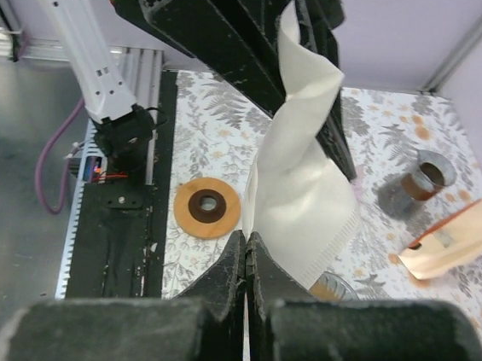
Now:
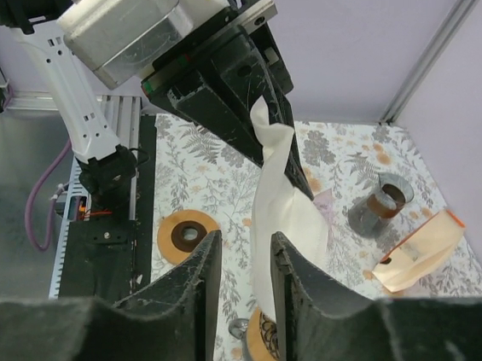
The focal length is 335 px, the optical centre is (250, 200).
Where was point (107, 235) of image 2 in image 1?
[121, 199]
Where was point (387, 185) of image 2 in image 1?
[426, 164]
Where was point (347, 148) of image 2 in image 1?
[383, 118]
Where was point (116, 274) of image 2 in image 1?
[130, 241]
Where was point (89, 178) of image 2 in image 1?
[103, 140]
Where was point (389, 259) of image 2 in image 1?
[419, 245]
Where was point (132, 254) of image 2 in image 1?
[147, 221]
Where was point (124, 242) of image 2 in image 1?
[139, 208]
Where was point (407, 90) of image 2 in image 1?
[458, 56]
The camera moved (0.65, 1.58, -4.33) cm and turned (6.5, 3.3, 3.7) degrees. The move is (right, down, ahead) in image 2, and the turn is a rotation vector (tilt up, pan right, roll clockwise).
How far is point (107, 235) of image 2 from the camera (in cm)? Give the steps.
In image 1: (121, 199)
Lens distortion: small
Without the rotation = (121, 199) rotated by (-6.5, -3.3, -3.7) degrees = (99, 247)
Shift in y = 247 - 235 = 12 px
Pixels from centre = 247 - 200 = 47 px
Depth = (focal length * move down - pixels from centre * move ahead) / shift = (335 * 1.58 - 47 * (-4.33)) / 12 = (529.3 - (-203.51)) / 12 = 732.81 / 12 = 61.1 cm
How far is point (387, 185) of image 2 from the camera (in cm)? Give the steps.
In image 1: (426, 164)
Lens distortion: small
Without the rotation = (426, 164) rotated by (-6.5, -3.3, -3.7) degrees = (400, 192)
Shift in x = 400 - 387 = 13 px
Pixels from centre = 400 - 250 = 150 px
Depth = (focal length * move right - pixels from centre * move ahead) / shift = (335 * 0.65 - 150 * (-4.33)) / 13 = (217.75 - (-649.5)) / 13 = 867.25 / 13 = 66.7 cm
